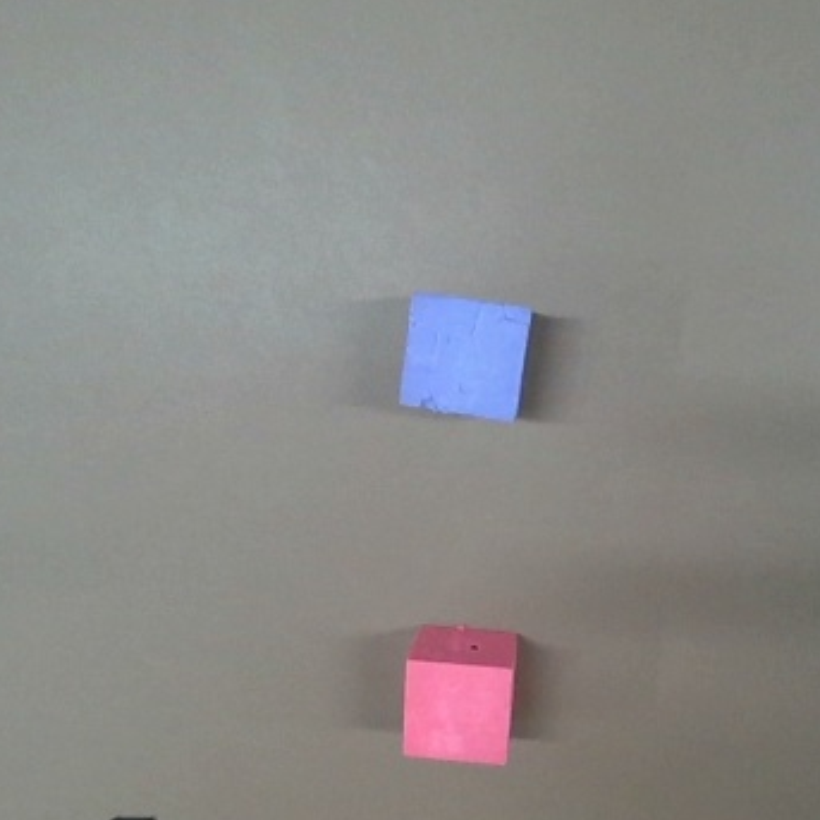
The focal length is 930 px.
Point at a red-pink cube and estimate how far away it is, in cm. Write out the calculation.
Location: (460, 699)
Endpoints: (451, 762), (466, 626)
Size in the image = √((466 - 451)² + (762 - 626)²) = 137 px
Real size ≈ 8.1 cm
Distance = focal length × real size / size in the image = 930 × 8.1 / 137 = 55.0 cm
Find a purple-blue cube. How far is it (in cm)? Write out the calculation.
Location: (464, 359)
Endpoints: (404, 350), (530, 366)
Size in the image = √((530 - 404)² + (366 - 350)²) = 127 px
Real size ≈ 6.5 cm
Distance = focal length × real size / size in the image = 930 × 6.5 / 127 = 47.6 cm
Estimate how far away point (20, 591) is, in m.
0.583
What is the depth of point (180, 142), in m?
0.518
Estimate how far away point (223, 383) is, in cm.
54.6
